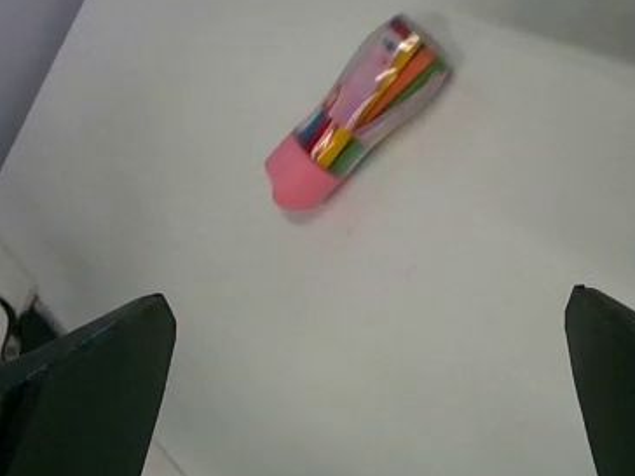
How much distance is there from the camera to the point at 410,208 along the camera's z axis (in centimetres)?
38.7

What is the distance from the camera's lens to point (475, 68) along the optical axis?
0.380 metres

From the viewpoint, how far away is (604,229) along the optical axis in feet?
1.032

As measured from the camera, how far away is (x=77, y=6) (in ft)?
2.323

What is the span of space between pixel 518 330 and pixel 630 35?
0.157 meters

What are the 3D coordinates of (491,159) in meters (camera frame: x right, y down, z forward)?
(0.093, -0.042, 0.361)

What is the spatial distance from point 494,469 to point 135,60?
1.480ft

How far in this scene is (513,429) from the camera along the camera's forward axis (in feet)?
1.056

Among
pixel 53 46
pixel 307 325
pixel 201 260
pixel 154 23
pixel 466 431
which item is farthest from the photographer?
pixel 53 46

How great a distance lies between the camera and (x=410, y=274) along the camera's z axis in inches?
14.86

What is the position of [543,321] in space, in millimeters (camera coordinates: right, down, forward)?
(109, 40, 324)

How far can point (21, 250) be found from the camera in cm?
64.8

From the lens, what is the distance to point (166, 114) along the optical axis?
21.85 inches

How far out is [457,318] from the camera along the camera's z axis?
354mm

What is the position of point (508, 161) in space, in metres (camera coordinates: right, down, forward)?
(0.101, -0.040, 0.354)

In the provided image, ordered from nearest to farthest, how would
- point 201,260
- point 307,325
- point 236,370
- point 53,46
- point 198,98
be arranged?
point 307,325
point 236,370
point 201,260
point 198,98
point 53,46

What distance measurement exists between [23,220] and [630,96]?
1.776 feet

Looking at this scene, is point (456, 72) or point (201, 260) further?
point (201, 260)

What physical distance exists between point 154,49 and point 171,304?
22.4 centimetres

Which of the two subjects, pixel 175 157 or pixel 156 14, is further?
pixel 156 14

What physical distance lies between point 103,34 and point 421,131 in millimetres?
379

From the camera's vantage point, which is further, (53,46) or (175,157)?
(53,46)

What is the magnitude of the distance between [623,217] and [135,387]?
0.253 m
